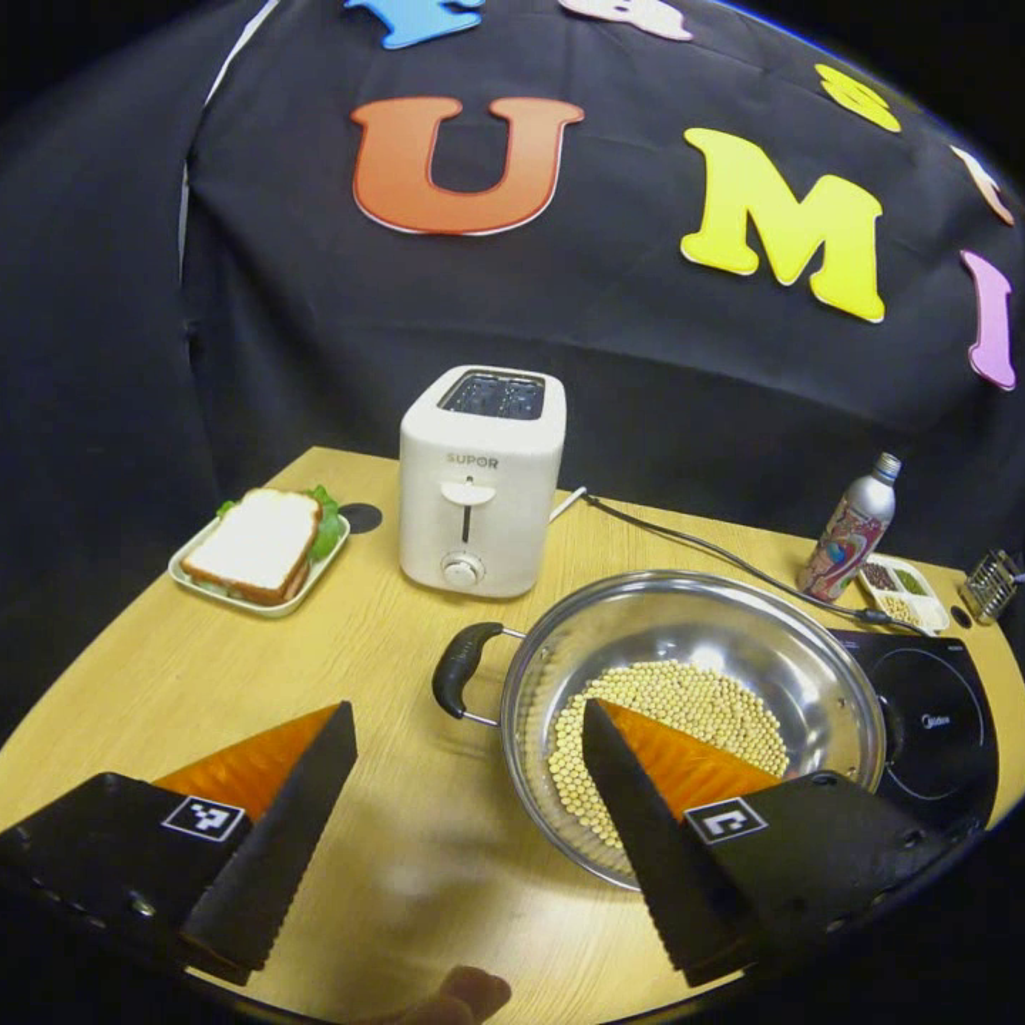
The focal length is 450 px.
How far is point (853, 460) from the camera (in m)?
0.567
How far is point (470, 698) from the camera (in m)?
0.286
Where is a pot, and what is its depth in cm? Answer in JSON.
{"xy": [659, 614], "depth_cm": 32.3}
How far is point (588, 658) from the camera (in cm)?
30.5
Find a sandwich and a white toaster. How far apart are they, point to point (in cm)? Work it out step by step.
Sandwich: at (254, 553), depth ≈ 33.5 cm
White toaster: at (489, 417), depth ≈ 33.6 cm
Gap in the image plane ≈ 22.3 cm
Depth gap = 33.6 - 33.5 = 0.1 cm
Distance = √(gap in the image plane² + depth gap²) = √(22.3² + 0.1²) = 22.3 cm
